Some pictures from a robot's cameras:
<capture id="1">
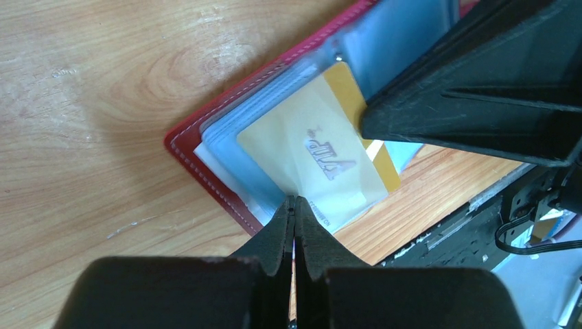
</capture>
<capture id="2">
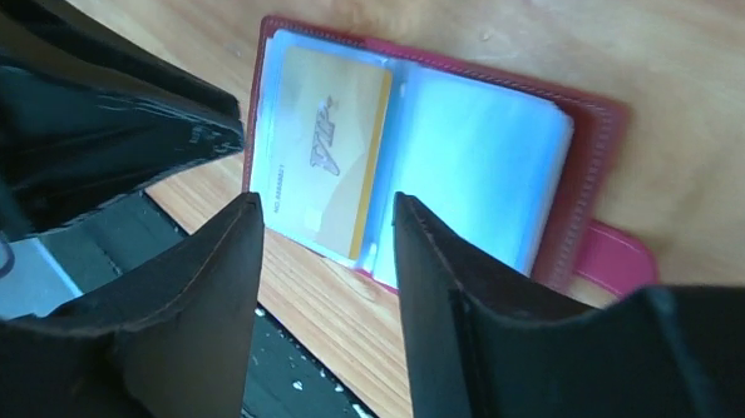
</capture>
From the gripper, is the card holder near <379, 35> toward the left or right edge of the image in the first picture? right
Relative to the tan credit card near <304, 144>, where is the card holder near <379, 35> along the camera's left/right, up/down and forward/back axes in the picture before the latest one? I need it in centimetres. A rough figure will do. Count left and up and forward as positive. [-3, 5, 0]
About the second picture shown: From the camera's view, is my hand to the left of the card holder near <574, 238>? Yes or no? Yes
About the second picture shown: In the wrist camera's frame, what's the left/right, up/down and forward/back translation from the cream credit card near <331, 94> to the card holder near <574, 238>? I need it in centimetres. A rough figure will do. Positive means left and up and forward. [-8, -5, -4]
